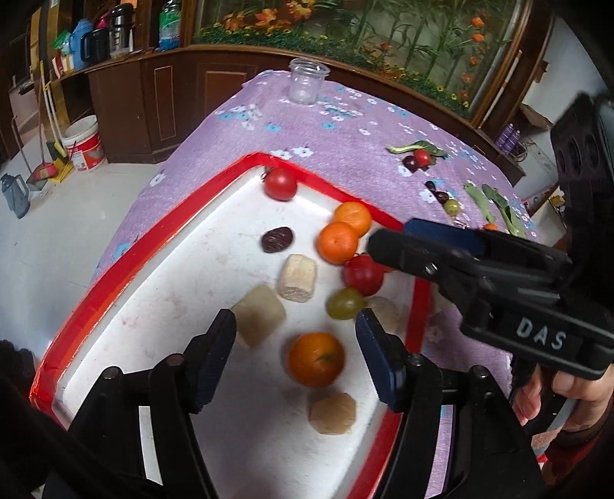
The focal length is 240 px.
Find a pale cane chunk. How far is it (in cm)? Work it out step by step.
Position in the image: (297, 279)
Endpoints: (292, 300), (303, 254)
Span in the image = sqrt((303 - 292)**2 + (300 - 254)**2) = 47 px
Real span ~ 3.3 cm
Distance from the camera = focal length * real span / span in the image = 240 * 3.3 / 47 = 16.9 cm
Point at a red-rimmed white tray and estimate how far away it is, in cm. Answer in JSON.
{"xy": [201, 257], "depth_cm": 17.2}
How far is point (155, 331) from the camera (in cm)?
13.1
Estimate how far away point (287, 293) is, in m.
0.160
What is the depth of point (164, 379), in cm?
6.1
